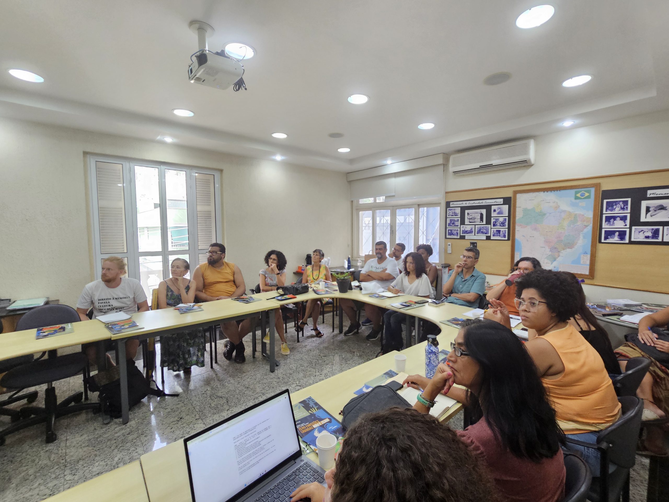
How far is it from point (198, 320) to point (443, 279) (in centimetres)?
366

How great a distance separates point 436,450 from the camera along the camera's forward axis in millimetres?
514

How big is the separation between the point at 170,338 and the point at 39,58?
2.52 meters

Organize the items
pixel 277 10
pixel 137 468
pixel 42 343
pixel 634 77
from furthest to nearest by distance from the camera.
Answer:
pixel 634 77, pixel 42 343, pixel 277 10, pixel 137 468

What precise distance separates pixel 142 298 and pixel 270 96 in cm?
244

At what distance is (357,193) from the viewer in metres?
6.23

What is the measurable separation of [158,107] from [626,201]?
17.1 feet

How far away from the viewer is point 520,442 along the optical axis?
0.85m

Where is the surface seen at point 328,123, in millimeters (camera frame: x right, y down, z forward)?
(-70, -1583, 3559)

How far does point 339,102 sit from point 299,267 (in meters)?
3.31

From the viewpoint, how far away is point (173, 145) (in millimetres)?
4098

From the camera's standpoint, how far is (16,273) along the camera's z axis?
315 cm

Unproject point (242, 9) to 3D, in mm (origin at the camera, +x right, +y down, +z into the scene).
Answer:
(-547, -1429, 1692)

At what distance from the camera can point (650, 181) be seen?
3.00 meters

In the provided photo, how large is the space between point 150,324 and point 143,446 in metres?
0.89

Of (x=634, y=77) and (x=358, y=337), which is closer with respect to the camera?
(x=634, y=77)

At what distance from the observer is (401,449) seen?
1.67 feet

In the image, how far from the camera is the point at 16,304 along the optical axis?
3.01 meters

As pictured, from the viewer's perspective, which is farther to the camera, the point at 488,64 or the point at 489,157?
the point at 489,157

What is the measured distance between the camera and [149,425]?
89.1 inches

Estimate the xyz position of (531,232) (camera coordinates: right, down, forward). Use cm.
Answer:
(265, -25, 385)

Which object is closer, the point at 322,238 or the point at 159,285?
the point at 159,285

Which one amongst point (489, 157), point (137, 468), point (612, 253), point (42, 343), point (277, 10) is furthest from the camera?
point (489, 157)
